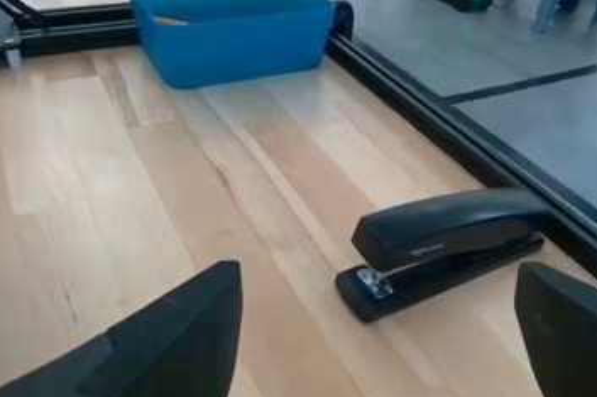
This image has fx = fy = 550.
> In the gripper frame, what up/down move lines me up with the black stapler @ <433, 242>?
Down: 8.7 centimetres.
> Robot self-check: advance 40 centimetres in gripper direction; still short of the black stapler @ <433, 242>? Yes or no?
No.
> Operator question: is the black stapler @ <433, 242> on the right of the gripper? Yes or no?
Yes.
